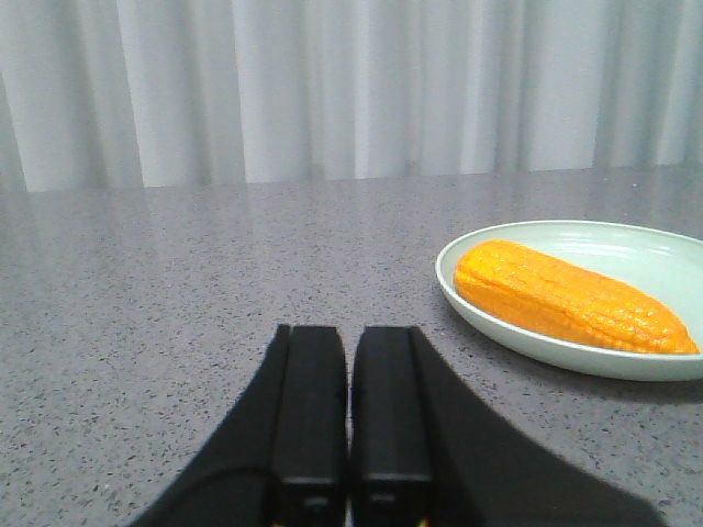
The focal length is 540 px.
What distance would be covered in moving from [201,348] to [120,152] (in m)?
0.496

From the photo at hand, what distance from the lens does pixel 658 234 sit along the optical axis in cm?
39.9

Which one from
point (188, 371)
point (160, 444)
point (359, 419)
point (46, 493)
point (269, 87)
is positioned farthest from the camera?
point (269, 87)

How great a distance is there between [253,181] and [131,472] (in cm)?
52.8

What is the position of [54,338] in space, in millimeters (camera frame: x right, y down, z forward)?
(-187, 63, 341)

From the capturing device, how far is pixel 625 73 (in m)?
0.715

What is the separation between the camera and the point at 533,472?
67 millimetres

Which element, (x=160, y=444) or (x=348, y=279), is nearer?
(x=160, y=444)

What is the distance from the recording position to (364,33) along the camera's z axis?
0.665 m

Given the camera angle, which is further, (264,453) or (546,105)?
(546,105)

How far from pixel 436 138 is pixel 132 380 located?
0.550m

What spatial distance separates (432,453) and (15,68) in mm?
755

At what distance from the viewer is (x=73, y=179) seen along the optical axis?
2.385 ft

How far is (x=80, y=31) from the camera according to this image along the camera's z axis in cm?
67.4

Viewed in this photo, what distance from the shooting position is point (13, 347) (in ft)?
1.092

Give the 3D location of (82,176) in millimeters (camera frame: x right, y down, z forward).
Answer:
(-363, -85, 730)

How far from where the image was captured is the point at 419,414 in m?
0.088

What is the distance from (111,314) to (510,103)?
0.568m

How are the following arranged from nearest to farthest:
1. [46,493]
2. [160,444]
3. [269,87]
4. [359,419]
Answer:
[359,419], [46,493], [160,444], [269,87]

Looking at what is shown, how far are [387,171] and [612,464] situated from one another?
0.550m

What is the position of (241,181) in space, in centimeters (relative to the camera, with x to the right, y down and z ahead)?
(-15.1, -7.8, 73.2)

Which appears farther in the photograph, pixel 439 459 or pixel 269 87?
pixel 269 87

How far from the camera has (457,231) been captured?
50.7 centimetres
